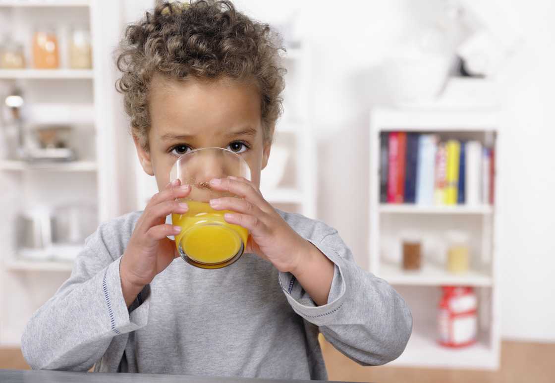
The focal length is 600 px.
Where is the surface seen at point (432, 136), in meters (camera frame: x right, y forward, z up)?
(0.63, 2.44, 0.22)

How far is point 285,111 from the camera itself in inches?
104

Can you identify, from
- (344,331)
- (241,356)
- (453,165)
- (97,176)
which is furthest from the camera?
(97,176)

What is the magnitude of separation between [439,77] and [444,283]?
83 centimetres

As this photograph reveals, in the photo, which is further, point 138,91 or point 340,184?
point 340,184

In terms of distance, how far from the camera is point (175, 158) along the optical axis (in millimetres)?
889

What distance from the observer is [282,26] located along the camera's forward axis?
2408 millimetres

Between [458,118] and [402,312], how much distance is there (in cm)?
163

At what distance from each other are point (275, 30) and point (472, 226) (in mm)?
1582

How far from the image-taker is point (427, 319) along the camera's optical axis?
2834mm

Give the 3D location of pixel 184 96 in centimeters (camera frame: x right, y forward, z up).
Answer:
(-14, 88, 14)

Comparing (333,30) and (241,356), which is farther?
(333,30)

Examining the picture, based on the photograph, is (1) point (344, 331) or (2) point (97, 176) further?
(2) point (97, 176)

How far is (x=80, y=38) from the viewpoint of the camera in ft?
8.45

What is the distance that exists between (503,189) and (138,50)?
82.5 inches

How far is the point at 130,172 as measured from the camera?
286 centimetres

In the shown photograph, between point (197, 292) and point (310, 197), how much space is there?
152 centimetres

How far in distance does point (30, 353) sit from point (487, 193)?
1999 mm

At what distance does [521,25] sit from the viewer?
2.58m

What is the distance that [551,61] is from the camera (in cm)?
259

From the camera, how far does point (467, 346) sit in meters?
2.50

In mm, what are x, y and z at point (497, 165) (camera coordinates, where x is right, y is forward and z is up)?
(863, 2352, 101)

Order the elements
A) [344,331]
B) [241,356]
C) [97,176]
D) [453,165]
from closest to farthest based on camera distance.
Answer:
[344,331] → [241,356] → [453,165] → [97,176]
